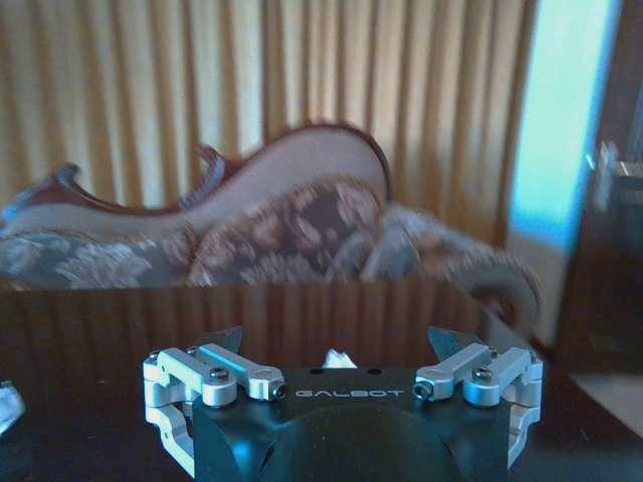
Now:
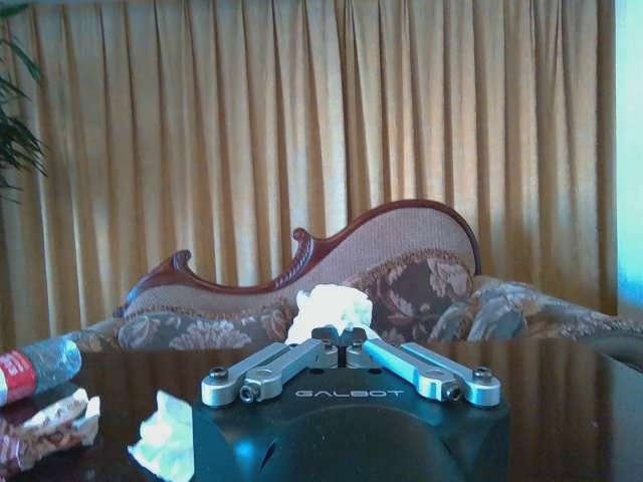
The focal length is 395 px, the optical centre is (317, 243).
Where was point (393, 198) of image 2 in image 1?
[311, 118]
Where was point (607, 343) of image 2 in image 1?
[486, 278]
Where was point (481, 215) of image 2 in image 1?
[398, 140]
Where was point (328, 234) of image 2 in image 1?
[241, 153]
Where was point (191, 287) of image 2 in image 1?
[81, 207]
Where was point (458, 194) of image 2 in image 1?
[378, 117]
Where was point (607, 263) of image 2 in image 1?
[504, 195]
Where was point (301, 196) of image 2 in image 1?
[212, 108]
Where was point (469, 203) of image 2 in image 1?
[387, 128]
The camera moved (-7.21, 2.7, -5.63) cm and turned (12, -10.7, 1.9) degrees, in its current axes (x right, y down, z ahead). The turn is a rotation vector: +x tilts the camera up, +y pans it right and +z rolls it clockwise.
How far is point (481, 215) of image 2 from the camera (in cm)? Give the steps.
In image 1: (398, 140)
Lens distortion: small
With the camera's turn undone = (398, 140) rotated by (-12, 10.7, -1.9) degrees = (473, 218)
Parallax in x = 473 - 481 = -8 px, too small to triangulate
Depth ≈ 233.0 cm
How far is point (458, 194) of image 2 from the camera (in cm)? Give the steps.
In image 1: (378, 117)
Lens distortion: small
With the camera's turn undone = (378, 117) rotated by (-12, 10.7, -1.9) degrees = (449, 197)
Parallax in x = 449 - 458 = -9 px, too small to triangulate
Depth ≈ 233.8 cm
